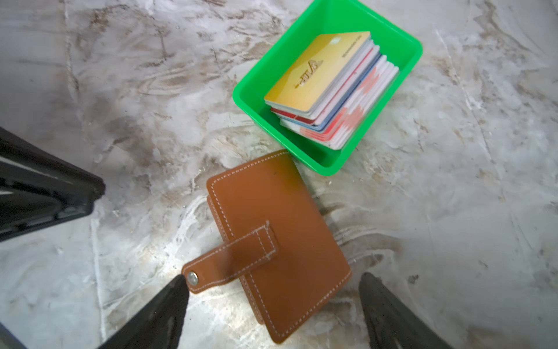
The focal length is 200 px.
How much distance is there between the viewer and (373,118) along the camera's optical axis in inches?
5.57

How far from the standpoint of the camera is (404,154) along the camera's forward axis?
17.8 centimetres

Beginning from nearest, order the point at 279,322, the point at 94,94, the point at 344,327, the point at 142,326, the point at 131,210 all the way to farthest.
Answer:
1. the point at 142,326
2. the point at 279,322
3. the point at 344,327
4. the point at 131,210
5. the point at 94,94

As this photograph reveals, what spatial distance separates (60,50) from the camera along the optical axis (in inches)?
8.05

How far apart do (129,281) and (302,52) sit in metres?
0.24

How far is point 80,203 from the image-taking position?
0.12 m

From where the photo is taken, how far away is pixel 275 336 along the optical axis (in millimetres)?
113

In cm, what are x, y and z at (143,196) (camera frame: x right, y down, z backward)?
(-11.6, 1.9, -17.3)

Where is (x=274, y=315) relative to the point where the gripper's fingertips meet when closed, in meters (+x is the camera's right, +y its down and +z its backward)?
(-0.001, 0.028, -0.022)

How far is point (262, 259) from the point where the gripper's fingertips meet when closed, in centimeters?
2.9

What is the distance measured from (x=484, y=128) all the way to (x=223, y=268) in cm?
25.3

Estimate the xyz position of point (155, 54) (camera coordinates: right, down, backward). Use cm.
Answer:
(-12.4, -11.4, -20.2)

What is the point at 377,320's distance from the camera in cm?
8.1

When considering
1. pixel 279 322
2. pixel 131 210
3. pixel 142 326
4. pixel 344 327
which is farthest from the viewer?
pixel 131 210

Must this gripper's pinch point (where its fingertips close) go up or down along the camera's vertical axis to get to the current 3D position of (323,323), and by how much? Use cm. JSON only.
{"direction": "down", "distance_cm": 5.7}

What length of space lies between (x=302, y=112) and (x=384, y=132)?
8.7cm

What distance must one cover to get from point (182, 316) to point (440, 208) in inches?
7.98

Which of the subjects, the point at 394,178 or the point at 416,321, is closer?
the point at 416,321

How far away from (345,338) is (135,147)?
0.23 m

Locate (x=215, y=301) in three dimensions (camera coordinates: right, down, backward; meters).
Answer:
(-0.047, 0.095, -0.155)

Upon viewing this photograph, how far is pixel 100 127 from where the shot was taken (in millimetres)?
187

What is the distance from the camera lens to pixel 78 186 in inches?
4.45

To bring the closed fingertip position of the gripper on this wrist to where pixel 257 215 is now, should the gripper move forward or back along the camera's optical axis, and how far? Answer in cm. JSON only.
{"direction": "forward", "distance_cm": 3.8}

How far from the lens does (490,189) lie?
17.0 centimetres

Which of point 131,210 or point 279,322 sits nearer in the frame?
point 279,322

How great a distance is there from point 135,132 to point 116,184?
4.7cm
